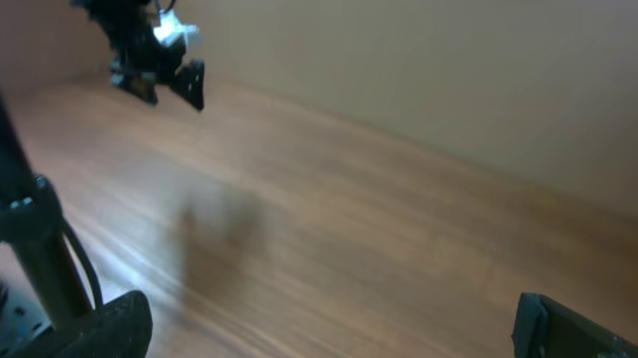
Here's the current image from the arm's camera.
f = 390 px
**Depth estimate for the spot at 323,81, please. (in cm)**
The spot at 323,81 is at a depth of 100.3 centimeters.

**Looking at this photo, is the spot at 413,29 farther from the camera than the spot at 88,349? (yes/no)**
yes

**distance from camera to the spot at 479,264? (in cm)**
The picture puts the spot at 479,264 at a depth of 64.0 centimeters.

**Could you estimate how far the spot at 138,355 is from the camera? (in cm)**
Relative to the camera, the spot at 138,355 sits at a depth of 9.2 centimeters.

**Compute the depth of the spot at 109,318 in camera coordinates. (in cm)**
Measured from the camera, the spot at 109,318 is 8.1 centimeters away.

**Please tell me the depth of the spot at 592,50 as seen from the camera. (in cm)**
The camera sees the spot at 592,50 at a depth of 68.8 centimeters.

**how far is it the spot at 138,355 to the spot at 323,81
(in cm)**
A straight line from the spot at 138,355 to the spot at 323,81 would be 95.9 centimeters long.

